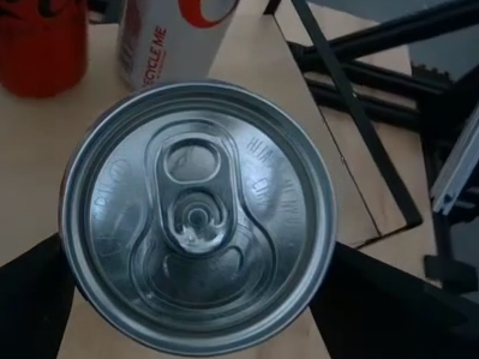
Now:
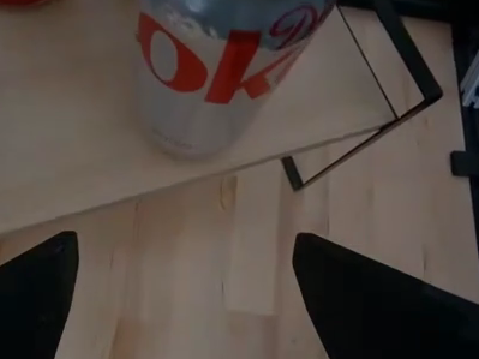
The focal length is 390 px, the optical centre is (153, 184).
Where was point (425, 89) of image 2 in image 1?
[408, 215]
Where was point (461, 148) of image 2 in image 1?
[433, 252]
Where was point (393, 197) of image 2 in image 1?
hidden
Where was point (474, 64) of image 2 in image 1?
[442, 173]
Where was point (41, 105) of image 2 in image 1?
[38, 195]
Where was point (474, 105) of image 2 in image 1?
[443, 211]
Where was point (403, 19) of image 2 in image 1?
[380, 125]
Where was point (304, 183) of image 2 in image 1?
hidden
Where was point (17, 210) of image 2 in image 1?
hidden
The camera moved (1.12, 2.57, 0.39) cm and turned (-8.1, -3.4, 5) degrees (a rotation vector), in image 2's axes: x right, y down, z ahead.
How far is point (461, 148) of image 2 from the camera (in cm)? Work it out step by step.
In image 1: (433, 252)
Lens distortion: small
With the camera's turn undone = (433, 252) rotated by (8.1, 3.4, -5) degrees = (469, 172)
Shift in y = 172 - 148 = 24 px
Pixels from centre = 172 - 184 = -12 px
Depth = (focal length * move down - pixels from centre * move ahead) / shift = (390 * 2.57 - (-12) * 0.39) / 24 = (1002.3 - (-4.68)) / 24 = 1006.98 / 24 = 42.0 cm
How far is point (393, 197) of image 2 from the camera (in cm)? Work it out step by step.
In image 1: hidden, so can't triangulate
Estimated depth: about 38.4 cm
